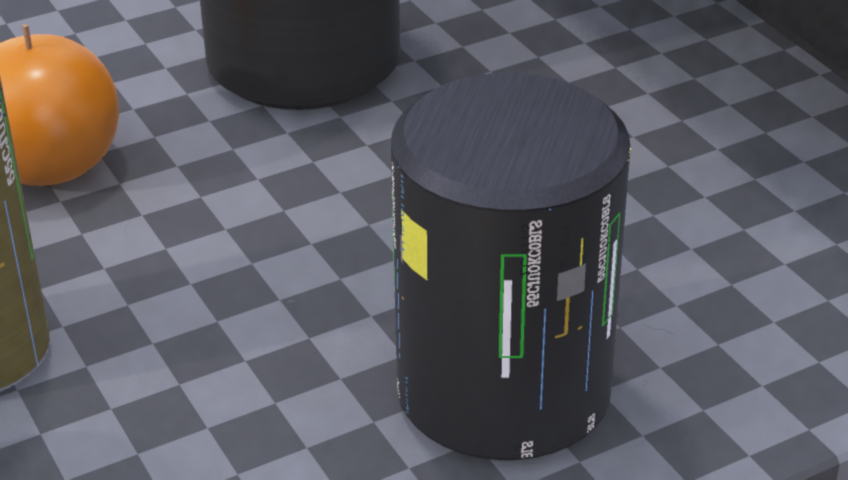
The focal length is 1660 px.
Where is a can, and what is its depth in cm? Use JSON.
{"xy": [507, 262], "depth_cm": 49.5}
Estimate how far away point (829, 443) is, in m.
0.555
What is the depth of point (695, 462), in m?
0.548
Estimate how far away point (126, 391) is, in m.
0.579
